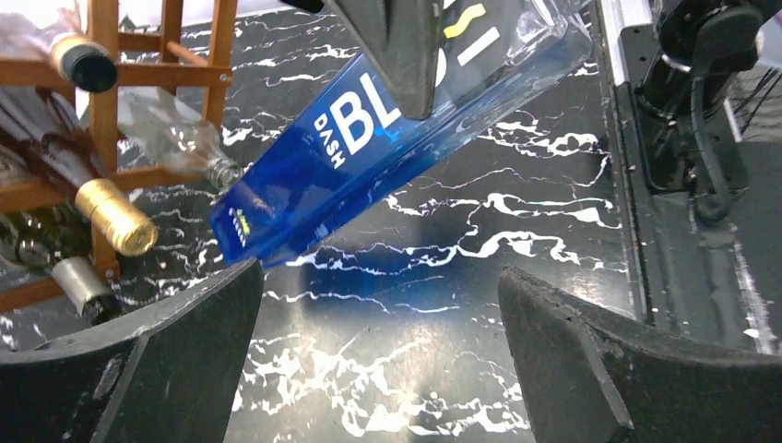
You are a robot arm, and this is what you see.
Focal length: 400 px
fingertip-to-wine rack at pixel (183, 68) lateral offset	Left 18.8cm.
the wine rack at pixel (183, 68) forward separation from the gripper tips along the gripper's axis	27.1cm.
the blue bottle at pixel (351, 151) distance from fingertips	8.4cm.
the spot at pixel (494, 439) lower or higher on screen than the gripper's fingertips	Lower.
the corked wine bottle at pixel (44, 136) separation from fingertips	33.5cm.
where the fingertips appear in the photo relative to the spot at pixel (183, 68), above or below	Below.
